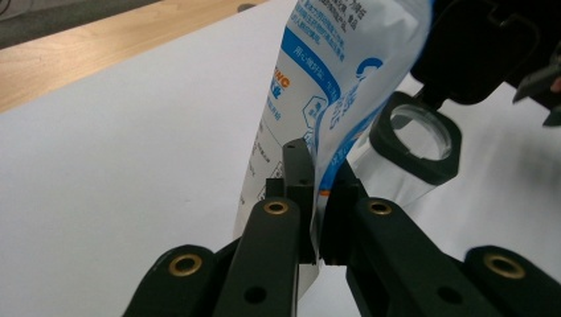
Looking at this photo, what's the depth of the point at <103, 251> in cm?
About 20.0 cm
Ranking the point at <146, 99> and the point at <216, 235> by distance from the camera, which comes out farther?
The point at <146, 99>
Tell me the distance between the point at <557, 180> and the point at <146, 99>. (Unit: cm)
About 52.2 cm
